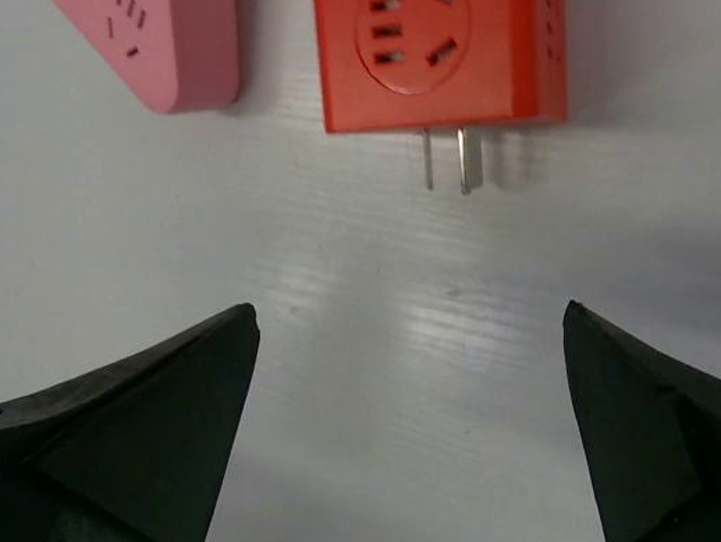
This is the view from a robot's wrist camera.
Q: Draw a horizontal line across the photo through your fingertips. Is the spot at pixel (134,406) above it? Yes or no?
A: No
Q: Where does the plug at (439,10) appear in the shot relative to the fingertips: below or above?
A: Above
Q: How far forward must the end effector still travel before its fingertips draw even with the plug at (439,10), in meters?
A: 0.042 meters
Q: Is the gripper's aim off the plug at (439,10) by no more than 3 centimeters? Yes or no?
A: No
